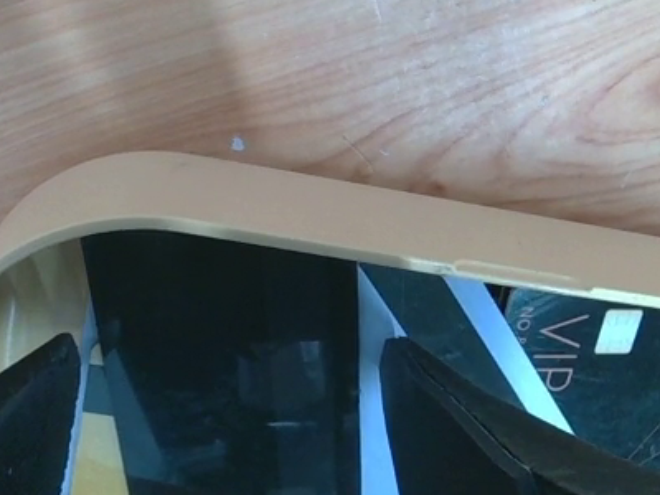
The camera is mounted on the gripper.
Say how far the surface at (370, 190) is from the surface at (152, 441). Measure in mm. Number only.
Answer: 73
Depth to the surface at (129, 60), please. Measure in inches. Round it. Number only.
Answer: 5
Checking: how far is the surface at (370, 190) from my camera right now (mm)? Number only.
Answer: 151
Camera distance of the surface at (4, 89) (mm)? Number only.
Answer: 134
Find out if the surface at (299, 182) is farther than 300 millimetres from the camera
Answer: No.
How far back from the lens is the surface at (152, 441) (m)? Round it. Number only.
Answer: 0.15
